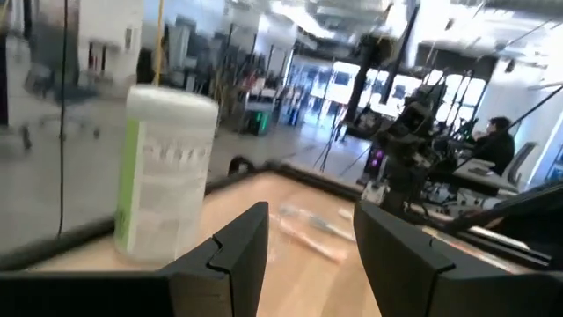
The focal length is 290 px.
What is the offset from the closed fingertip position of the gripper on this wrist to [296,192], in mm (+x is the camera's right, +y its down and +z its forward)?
(22, 61, 627)

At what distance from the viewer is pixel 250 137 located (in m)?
4.956

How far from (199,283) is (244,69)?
533.3cm

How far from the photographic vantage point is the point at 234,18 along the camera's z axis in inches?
189.93

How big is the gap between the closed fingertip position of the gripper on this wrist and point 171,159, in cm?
25.4

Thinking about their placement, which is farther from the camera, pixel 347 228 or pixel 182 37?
pixel 182 37

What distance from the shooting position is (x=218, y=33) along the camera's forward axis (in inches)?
188.02

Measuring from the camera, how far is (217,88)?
494.5cm

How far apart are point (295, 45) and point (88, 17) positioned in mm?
3220

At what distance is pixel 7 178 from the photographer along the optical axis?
2004mm

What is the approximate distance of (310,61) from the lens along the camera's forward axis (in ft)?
17.301

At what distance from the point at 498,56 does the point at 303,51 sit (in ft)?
10.095

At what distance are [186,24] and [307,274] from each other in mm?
5014

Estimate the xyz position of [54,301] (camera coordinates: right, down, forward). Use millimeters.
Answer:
(-30, 18, 37)

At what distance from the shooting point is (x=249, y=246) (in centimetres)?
7.4

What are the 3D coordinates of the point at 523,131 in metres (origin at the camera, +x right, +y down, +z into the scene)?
(3.269, -0.404, 3.834)

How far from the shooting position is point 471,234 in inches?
26.84

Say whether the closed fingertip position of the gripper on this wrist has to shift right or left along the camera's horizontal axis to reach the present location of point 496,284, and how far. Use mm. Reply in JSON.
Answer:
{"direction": "right", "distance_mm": 23}

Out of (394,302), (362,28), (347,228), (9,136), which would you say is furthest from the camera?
(362,28)

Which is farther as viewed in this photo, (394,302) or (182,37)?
(182,37)

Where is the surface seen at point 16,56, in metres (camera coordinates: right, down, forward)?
(-2.559, -1.000, 2.703)

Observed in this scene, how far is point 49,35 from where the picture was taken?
2864 mm

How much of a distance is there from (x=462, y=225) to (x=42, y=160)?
2998 millimetres

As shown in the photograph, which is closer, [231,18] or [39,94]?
[39,94]

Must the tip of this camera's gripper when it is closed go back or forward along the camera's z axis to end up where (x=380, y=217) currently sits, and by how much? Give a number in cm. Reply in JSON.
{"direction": "back", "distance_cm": 2.0}

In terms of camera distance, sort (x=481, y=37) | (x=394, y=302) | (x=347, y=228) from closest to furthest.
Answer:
(x=394, y=302) → (x=347, y=228) → (x=481, y=37)

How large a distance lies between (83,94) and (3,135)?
804mm
